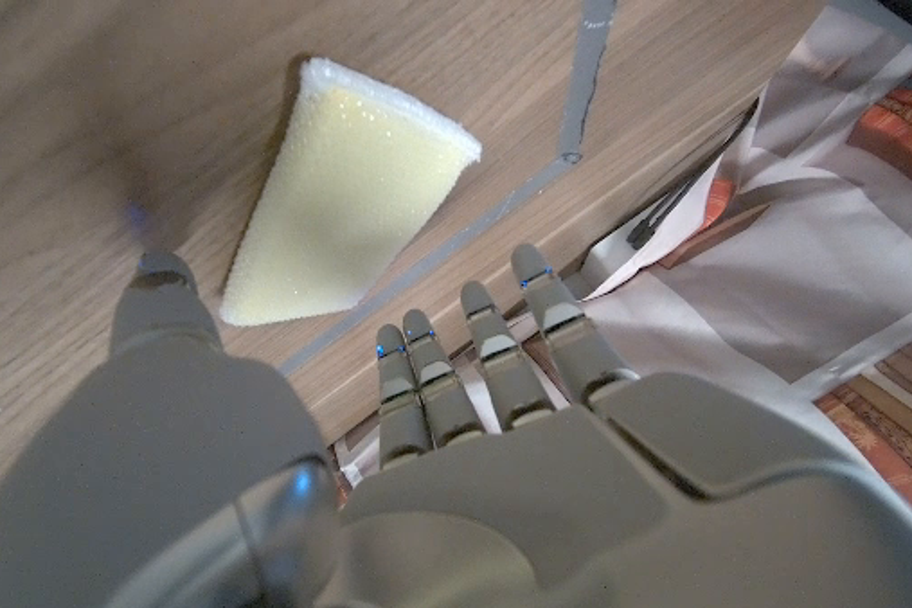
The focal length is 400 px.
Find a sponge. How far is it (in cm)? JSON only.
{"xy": [373, 160], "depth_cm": 13.7}
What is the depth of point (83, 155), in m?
0.102
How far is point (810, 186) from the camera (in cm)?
40.9
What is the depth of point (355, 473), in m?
0.494
